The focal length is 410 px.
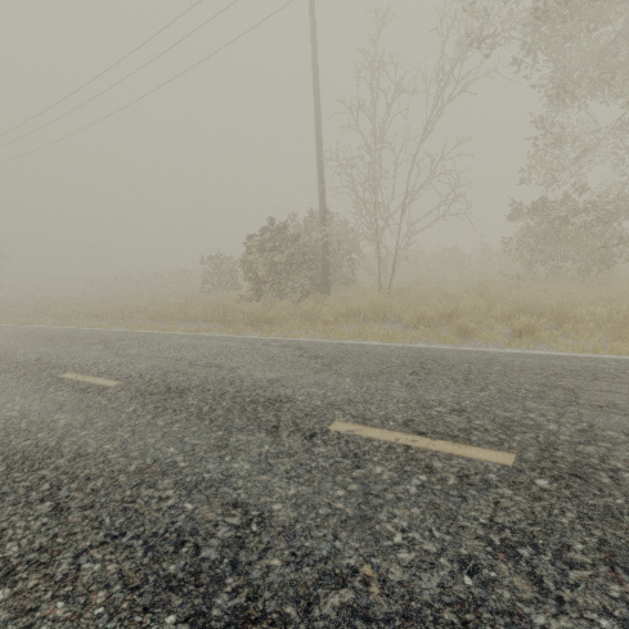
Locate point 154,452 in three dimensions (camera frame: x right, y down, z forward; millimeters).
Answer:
(-1396, 1199, 3574)

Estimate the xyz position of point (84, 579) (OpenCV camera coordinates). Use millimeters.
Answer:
(-1245, 1428, 2215)

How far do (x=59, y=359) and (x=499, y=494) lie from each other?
7894 mm

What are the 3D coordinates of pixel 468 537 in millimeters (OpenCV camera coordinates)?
(831, 1202, 2293)

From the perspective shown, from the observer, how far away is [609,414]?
144 inches

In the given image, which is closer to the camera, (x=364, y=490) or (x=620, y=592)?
(x=620, y=592)

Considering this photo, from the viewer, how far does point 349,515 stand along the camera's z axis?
2.55 m

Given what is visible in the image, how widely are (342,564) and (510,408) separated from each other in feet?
8.09

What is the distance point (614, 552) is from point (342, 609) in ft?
4.51

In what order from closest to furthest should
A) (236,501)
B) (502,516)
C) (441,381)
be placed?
1. (502,516)
2. (236,501)
3. (441,381)

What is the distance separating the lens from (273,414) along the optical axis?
417 cm

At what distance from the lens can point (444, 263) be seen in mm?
21891

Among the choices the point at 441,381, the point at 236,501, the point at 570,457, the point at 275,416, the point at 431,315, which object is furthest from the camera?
the point at 431,315

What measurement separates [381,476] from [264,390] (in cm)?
232

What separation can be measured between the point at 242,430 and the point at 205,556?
5.21ft

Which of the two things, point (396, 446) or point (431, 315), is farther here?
point (431, 315)

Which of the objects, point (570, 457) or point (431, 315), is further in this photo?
point (431, 315)

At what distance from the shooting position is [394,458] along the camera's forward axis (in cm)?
315

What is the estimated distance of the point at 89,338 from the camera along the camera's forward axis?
10.1 metres

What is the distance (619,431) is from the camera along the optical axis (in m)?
3.33

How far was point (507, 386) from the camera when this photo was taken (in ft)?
14.9
